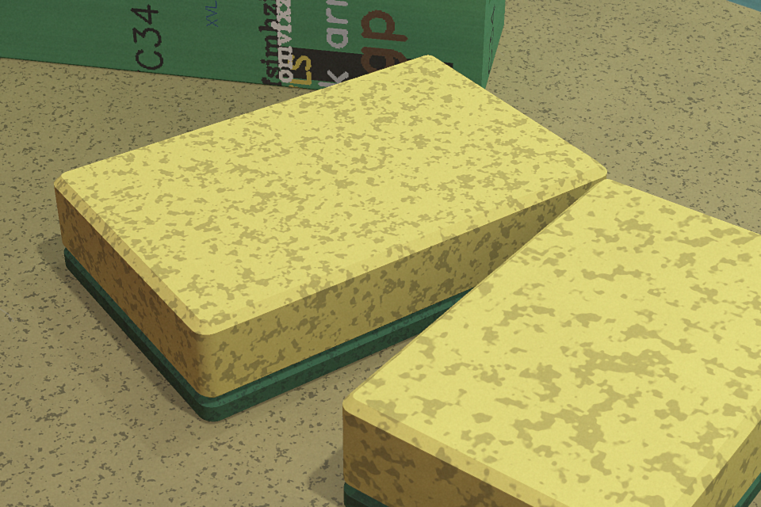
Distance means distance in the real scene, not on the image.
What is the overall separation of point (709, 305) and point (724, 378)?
0.077ft

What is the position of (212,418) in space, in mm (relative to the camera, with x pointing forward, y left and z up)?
(310, 36, -36)

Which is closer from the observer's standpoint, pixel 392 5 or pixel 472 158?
pixel 472 158

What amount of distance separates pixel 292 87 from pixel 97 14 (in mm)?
63

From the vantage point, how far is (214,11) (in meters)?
0.425

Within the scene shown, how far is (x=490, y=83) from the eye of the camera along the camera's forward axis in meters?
0.438

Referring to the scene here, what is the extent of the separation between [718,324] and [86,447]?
0.135 meters

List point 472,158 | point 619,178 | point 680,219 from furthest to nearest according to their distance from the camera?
point 619,178, point 472,158, point 680,219

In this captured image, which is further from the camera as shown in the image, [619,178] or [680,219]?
[619,178]

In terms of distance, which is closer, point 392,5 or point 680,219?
point 680,219

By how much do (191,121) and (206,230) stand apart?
10.0cm

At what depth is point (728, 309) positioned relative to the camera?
298mm

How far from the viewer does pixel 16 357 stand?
0.330m

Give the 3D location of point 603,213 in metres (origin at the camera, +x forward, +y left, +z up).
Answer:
(0.327, -0.051, 0.009)

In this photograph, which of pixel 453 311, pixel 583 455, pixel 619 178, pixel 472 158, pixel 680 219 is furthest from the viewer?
pixel 619 178

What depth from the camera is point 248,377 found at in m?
0.310

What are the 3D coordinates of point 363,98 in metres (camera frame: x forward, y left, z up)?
(0.375, 0.004, 0.040)

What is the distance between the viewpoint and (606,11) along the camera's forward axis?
1.575ft

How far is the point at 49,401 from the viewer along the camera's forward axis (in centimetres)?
31.7

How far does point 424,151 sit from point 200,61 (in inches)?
4.34

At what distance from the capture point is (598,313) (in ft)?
0.974

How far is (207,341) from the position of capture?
29.8 cm

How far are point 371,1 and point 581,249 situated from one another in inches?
5.11
